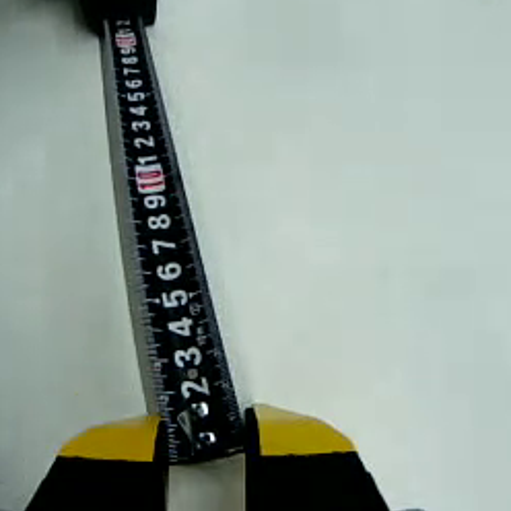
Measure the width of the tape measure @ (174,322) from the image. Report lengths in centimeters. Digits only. 2.6
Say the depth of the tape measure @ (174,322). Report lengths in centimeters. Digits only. 13.7
